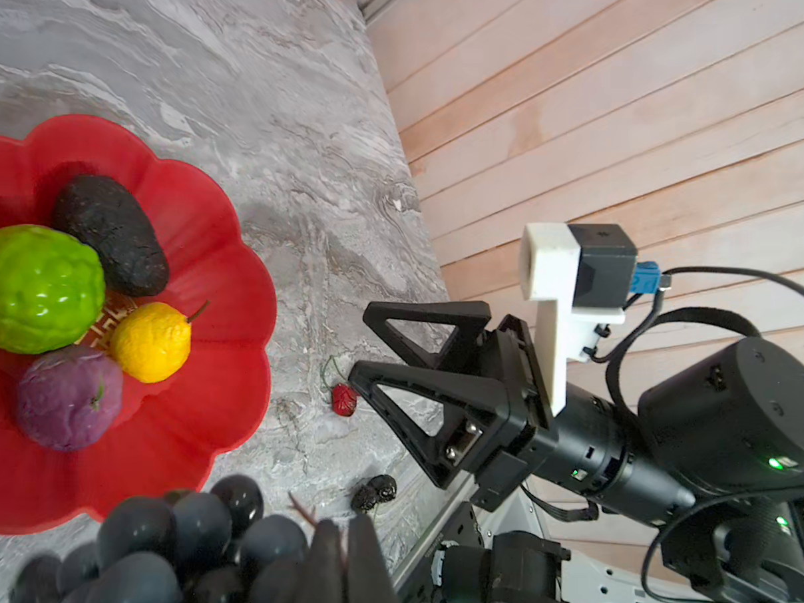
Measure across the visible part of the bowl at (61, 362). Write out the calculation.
Physical size ≈ 21.3 cm
Opposite edges: (19, 141), (90, 515)
Apparent size = √((90 - 19)² + (515 - 141)²) = 381 px
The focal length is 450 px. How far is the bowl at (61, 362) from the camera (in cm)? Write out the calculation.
Distance = focal length · physical size / apparent size = 450 · 21.3 / 381 = 25.2 cm
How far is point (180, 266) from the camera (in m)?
0.378
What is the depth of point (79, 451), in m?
0.290
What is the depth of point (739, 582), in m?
0.246
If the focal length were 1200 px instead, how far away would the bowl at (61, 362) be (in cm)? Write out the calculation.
Distance = focal length · physical size / apparent size = 1200 · 21.3 / 381 = 67.1 cm
